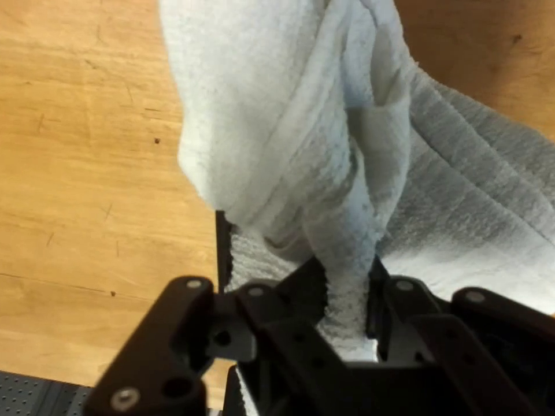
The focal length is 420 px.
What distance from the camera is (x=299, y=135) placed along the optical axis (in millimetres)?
143

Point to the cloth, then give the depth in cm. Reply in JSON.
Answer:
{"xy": [284, 115], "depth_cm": 14.3}

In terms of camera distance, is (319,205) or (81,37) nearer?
(319,205)

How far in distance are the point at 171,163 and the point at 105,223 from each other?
0.090 meters

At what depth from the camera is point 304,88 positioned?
0.140 meters

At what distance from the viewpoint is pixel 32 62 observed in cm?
29.8

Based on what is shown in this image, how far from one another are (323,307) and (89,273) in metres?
0.338

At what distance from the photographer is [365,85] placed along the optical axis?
164 mm

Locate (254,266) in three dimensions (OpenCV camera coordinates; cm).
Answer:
(-0.9, 2.3, 16.9)

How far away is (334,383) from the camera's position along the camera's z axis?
8.0 centimetres

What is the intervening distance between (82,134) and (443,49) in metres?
0.264

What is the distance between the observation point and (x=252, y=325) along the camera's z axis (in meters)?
0.107

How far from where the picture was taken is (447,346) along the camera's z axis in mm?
94

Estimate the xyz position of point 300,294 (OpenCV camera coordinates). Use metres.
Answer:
(0.007, 0.027, 0.130)

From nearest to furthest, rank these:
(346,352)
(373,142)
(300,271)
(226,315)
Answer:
(346,352), (226,315), (300,271), (373,142)

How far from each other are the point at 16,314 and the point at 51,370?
0.283ft

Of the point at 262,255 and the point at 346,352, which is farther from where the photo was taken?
the point at 262,255

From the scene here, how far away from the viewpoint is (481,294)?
122 mm
